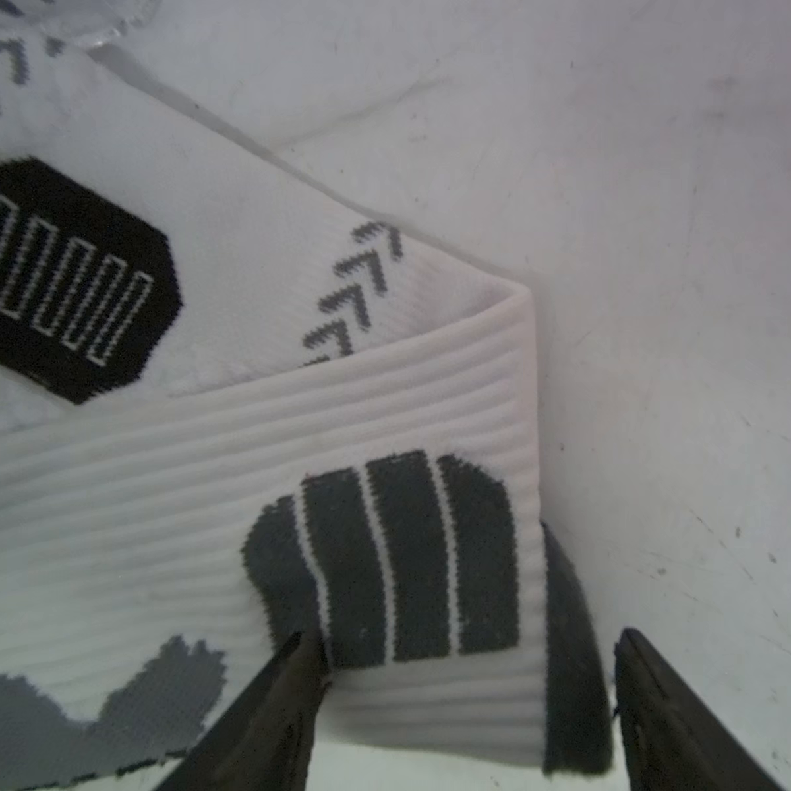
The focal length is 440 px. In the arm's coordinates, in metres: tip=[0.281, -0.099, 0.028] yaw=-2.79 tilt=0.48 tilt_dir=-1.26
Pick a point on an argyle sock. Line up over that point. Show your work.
Argyle sock: at (233, 388)
Spot straight below the gripper: (450, 636)
Gap right in the image ≈ -0.050 m
Gap up in the image ≈ 0.052 m
Image right, in the arm's axes = (cos(yaw), sin(yaw)) = (cos(-2.79), sin(-2.79)) = (-0.939, -0.344)
Image up, in the arm's axes = (-sin(yaw), cos(yaw)) = (0.344, -0.939)
Move = gap right × image right + gap up × image up = -0.050 × (-0.939, -0.344) + 0.052 × (0.344, -0.939) = (0.065, -0.032) m
Target = tip + move = (0.281, -0.099) + (0.065, -0.032) = (0.346, -0.131) m
Length of the move = √(0.065² + (-0.032)²) = 0.072 m
Already lined up (within 0.02 m)? 0.072 ≥ 0.02, so no
